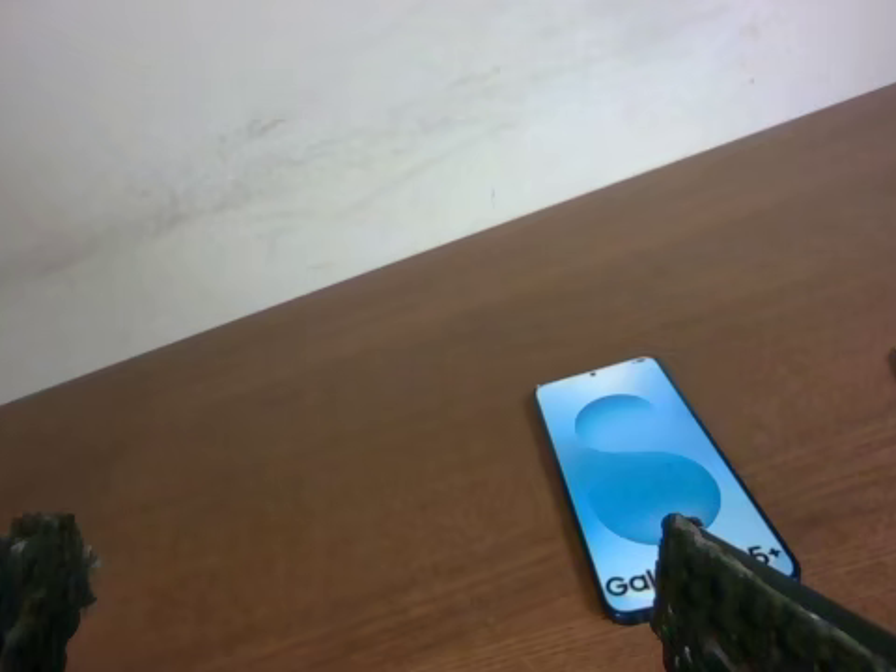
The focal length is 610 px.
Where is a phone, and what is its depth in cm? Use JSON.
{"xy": [644, 467], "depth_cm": 29.8}
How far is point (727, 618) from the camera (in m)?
0.079
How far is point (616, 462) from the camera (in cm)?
30.7
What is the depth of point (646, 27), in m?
0.544
